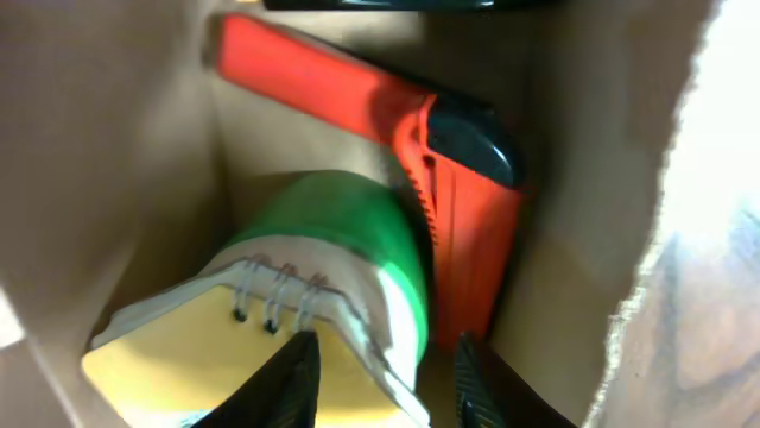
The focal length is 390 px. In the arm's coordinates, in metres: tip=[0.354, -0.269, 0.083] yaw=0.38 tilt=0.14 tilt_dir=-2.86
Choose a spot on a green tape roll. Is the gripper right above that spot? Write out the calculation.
Green tape roll: at (358, 220)
Spot straight below the gripper: (392, 277)
Error right in the picture ≈ -0.015 m
Error up in the picture ≈ 0.010 m
Picture right, in the arm's axes = (cos(yaw), sin(yaw)) = (cos(0.38), sin(0.38)) = (0.929, 0.371)
Picture up, in the arm's axes = (-sin(yaw), cos(yaw)) = (-0.371, 0.929)
Move = error right × picture right + error up × picture up = -0.015 × (0.929, 0.371) + 0.010 × (-0.371, 0.929) = (-0.018, 0.004) m
Goal = tip + move = (0.354, -0.269) + (-0.018, 0.004) = (0.336, -0.265) m
Distance to move = √((-0.018)² + 0.004²) = 0.018 m
Lined up (within 0.02 m)? 0.018 < 0.02, so yes
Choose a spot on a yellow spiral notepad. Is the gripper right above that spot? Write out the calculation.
Yellow spiral notepad: at (191, 358)
Spot straight below the gripper: (392, 277)
Error right in the picture ≈ -0.052 m
Error up in the picture ≈ -0.011 m
Picture right, in the arm's axes = (cos(yaw), sin(yaw)) = (cos(0.38), sin(0.38)) = (0.929, 0.371)
Picture up, in the arm's axes = (-sin(yaw), cos(yaw)) = (-0.371, 0.929)
Move = error right × picture right + error up × picture up = -0.052 × (0.929, 0.371) + (-0.011) × (-0.371, 0.929) = (-0.044, -0.030) m
Goal = tip + move = (0.354, -0.269) + (-0.044, -0.030) = (0.310, -0.299) m
Distance to move = √((-0.044)² + (-0.030)²) = 0.053 m
Lined up (within 0.02 m)? 0.053 ≥ 0.02, so no
